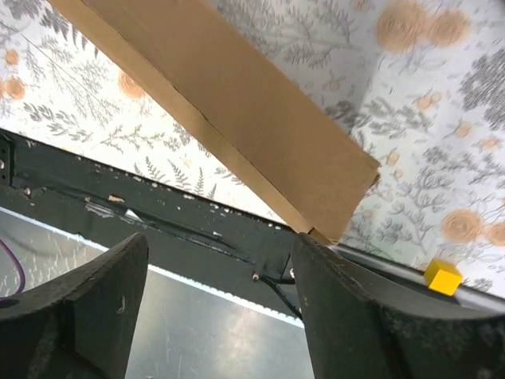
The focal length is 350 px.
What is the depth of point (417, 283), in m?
0.399
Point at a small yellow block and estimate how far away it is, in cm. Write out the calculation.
Position in the image: (444, 278)
Edge pixels: (437, 291), (448, 262)
Apparent size = sqrt((448 - 437)**2 + (291 - 262)**2) = 31 px
Actual size ~ 3.5 cm
Distance from the camera = focal length * actual size / apparent size = 350 * 3.5 / 31 = 39.5 cm
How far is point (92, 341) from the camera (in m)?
0.087
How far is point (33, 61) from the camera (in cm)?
43.6
